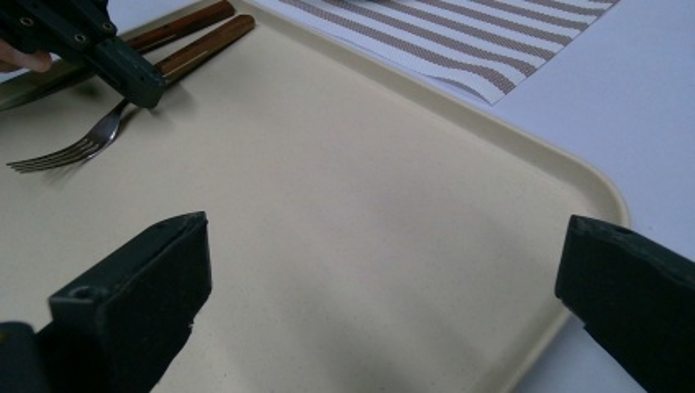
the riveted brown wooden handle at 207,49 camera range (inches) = 11
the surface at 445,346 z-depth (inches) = 5
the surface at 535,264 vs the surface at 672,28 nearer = surface at 535,264
